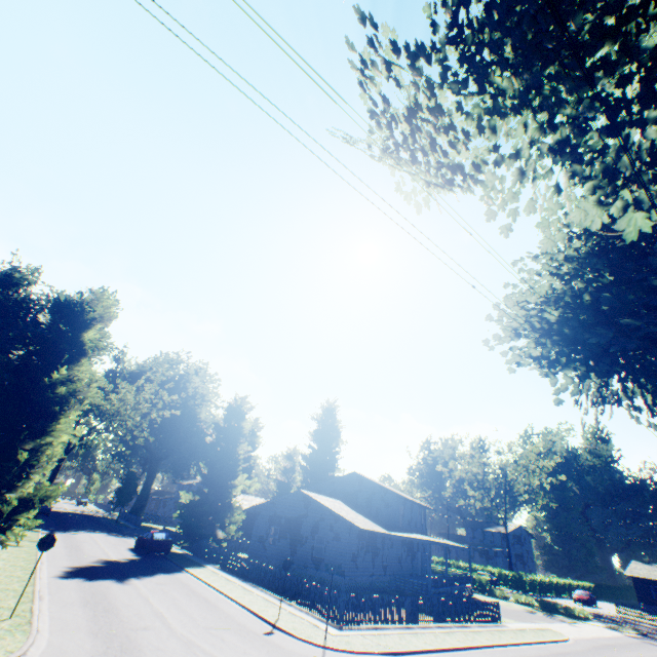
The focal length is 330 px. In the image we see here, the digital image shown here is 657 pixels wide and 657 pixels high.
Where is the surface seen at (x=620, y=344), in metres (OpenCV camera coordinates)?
(5.48, 0.30, 6.16)

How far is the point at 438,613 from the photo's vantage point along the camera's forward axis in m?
20.1

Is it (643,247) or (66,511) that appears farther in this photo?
(66,511)

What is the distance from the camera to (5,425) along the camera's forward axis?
1809 centimetres

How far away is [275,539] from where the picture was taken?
108ft

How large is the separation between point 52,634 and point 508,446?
62.7 metres

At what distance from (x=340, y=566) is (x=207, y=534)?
71.9 ft

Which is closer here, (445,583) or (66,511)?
(445,583)

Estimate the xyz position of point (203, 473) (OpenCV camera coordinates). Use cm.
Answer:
(-1251, 1456, 3294)

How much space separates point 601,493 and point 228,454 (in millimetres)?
80155

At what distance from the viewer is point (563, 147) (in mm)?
6375

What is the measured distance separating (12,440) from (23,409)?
1866 millimetres

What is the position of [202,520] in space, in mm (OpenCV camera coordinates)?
(-11843, 18127, 30938)

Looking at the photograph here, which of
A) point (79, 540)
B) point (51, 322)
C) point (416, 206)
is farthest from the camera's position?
point (79, 540)

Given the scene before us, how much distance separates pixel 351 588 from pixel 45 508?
142 feet

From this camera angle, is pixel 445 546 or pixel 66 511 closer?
pixel 445 546

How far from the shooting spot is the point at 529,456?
55.9 m

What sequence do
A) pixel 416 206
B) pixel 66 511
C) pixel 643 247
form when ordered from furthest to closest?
pixel 66 511, pixel 643 247, pixel 416 206

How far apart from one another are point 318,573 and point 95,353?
2381cm

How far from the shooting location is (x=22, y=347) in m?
19.9

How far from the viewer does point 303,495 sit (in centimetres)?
3022

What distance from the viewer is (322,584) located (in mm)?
25609

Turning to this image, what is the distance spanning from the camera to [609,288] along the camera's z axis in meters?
8.16
